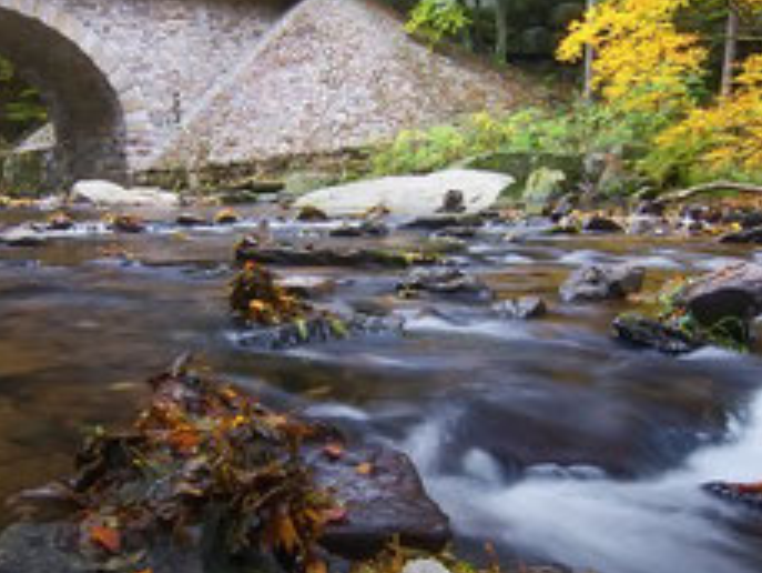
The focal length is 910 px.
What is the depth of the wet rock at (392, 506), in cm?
194.4
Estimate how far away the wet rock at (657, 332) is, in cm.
392.8
